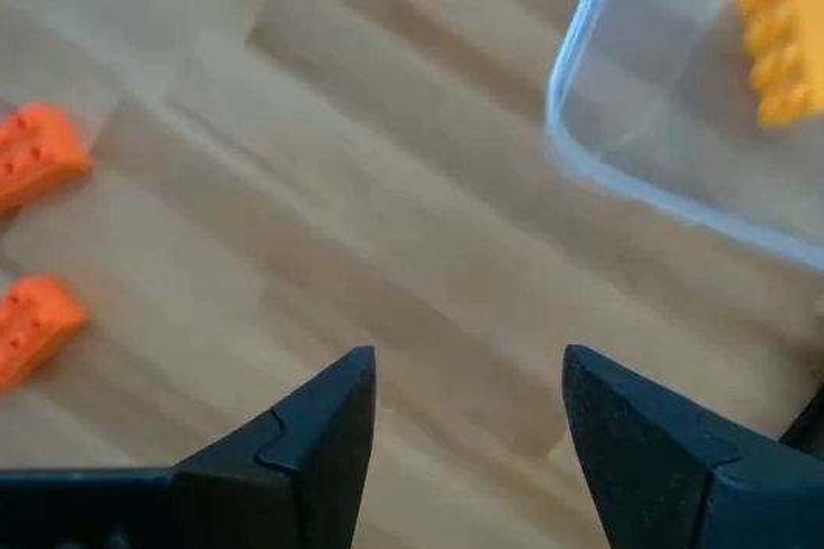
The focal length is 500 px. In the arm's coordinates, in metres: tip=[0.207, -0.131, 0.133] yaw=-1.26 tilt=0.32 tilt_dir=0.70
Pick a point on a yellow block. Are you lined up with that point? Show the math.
Yellow block: pixel (798, 55)
Spot straight below the gripper: (482, 299)
Error right in the picture: about 0.124 m
Error up in the picture: about 0.103 m
Picture right, in the arm's axes = (cos(yaw), sin(yaw)) = (cos(-1.26), sin(-1.26)) = (0.306, -0.952)
Picture up, in the arm's axes = (-sin(yaw), cos(yaw)) = (0.952, 0.306)
Move = error right * picture right + error up * picture up = 0.124 * (0.306, -0.952) + 0.103 * (0.952, 0.306) = (0.136, -0.087) m
Target = tip + move = (0.207, -0.131) + (0.136, -0.087) = (0.343, -0.218) m
Length of the move = sqrt(0.136^2 + (-0.087)^2) = 0.161 m
Lined up (within 0.02 m)? 0.161 >= 0.02, so no
